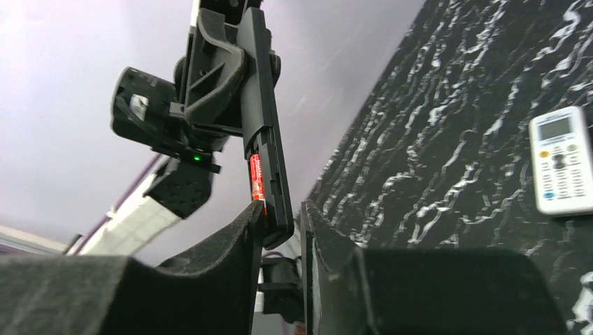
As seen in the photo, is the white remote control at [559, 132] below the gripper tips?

no

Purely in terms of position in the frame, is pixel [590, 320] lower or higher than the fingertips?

lower

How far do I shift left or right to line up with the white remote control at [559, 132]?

31.0 centimetres right

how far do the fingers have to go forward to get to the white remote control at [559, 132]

16.8 centimetres

